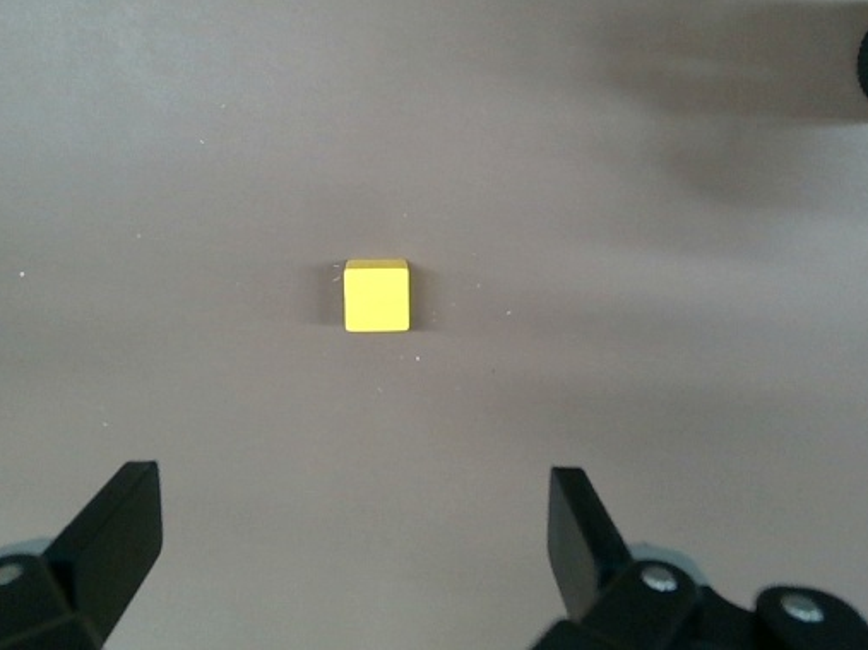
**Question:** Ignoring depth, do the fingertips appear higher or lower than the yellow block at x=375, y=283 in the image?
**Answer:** lower

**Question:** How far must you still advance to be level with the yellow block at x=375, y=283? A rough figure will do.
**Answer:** 35 centimeters

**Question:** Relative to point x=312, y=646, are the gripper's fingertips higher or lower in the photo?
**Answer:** higher

